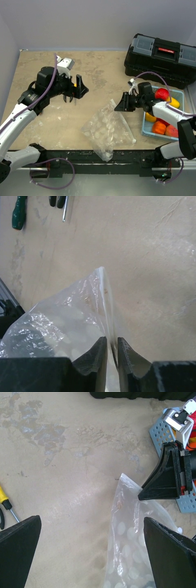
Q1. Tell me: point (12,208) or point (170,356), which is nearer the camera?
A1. Point (170,356).

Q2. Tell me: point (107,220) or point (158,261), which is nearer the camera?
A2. Point (158,261).

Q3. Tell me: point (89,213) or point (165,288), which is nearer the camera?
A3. Point (165,288).

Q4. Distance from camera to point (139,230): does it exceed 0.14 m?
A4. Yes.

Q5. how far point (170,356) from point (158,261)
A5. 0.107 m.

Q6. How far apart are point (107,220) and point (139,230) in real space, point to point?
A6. 0.061 m.

